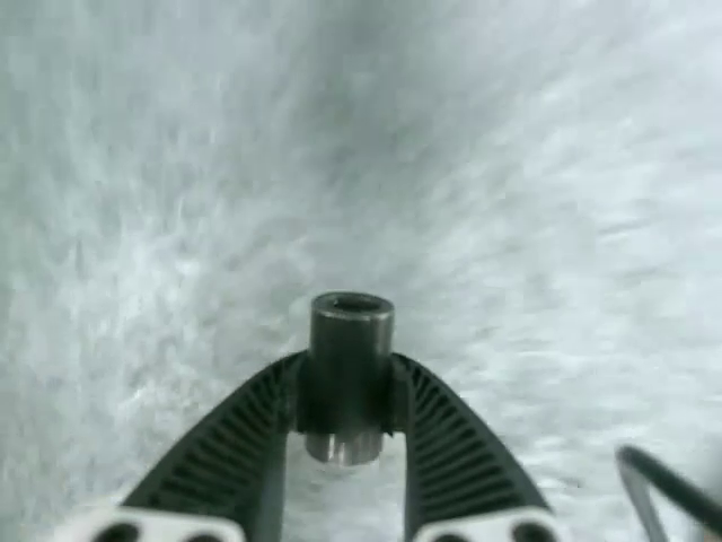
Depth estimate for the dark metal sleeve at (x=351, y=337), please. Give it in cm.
approximately 11.7 cm

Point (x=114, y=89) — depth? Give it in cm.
approximately 19.5 cm

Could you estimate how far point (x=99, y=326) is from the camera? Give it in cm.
approximately 19.8 cm

